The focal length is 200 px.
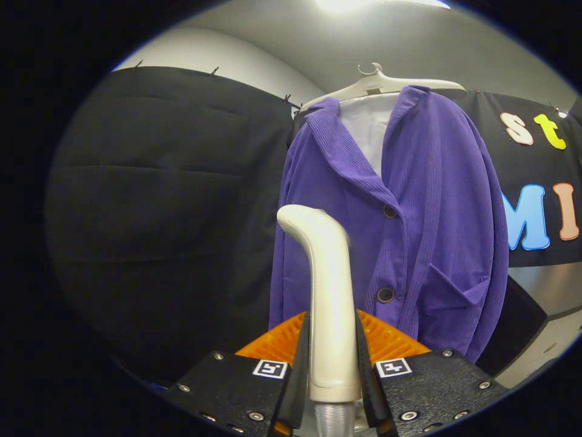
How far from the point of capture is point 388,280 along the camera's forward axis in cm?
21.3

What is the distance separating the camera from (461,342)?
13.9 cm

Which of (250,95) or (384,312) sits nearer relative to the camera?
(384,312)

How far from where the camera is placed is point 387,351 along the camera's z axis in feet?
0.222

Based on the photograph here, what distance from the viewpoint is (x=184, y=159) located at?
2.286 ft

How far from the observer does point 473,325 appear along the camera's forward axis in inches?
5.42

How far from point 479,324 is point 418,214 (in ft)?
0.726

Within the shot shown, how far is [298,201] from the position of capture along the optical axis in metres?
0.328

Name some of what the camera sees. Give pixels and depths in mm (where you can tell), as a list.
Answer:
- purple jacket [422, 230]: 199 mm
- hanger [379, 84]
- steamer [329, 291]: 118 mm

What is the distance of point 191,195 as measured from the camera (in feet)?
2.350

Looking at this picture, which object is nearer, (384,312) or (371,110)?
(384,312)

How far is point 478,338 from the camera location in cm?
13.4

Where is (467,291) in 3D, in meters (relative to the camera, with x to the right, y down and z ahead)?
(0.205, 0.101, 0.152)

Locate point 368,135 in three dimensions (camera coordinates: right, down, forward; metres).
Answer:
(0.120, -0.159, 0.284)

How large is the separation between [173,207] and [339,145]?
64.9 cm

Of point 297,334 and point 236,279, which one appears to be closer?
point 297,334

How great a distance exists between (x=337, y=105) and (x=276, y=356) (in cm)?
40.8

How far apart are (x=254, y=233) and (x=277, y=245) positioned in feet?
1.817
